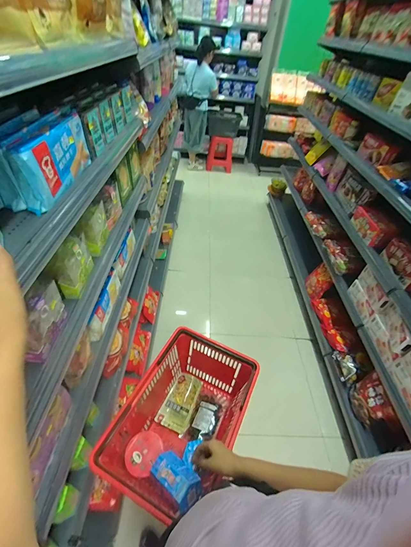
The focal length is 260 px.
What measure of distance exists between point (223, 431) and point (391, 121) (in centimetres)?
152.6

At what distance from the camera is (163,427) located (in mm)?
882

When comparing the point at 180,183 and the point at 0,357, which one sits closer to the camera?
the point at 0,357

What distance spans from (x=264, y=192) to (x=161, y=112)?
1.43 meters

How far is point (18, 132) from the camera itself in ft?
1.52

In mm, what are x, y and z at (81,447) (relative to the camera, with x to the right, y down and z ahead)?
(-358, 504, 737)

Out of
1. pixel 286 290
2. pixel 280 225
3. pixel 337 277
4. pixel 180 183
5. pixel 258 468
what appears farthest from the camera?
pixel 180 183

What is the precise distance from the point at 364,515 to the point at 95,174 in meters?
0.80

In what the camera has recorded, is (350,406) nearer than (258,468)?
No

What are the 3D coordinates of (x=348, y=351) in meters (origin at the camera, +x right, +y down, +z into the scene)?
(0.777, 0.423, 1.383)

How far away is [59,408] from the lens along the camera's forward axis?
59.1cm

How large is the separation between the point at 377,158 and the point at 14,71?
5.027 ft

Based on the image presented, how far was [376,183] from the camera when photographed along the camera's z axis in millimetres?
1243

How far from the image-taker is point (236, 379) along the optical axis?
0.91 meters

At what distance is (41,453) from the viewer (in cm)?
52.9

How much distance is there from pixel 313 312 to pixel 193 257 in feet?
4.44

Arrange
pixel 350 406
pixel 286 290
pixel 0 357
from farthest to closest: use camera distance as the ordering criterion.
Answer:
pixel 286 290, pixel 350 406, pixel 0 357

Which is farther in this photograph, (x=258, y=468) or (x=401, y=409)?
(x=401, y=409)

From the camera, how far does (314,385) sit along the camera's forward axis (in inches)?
56.80

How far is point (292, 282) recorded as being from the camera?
6.285 ft

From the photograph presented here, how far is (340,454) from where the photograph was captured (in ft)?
3.96

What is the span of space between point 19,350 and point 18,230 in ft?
0.88

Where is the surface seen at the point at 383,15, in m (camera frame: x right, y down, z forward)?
(0.918, -1.332, 1.318)
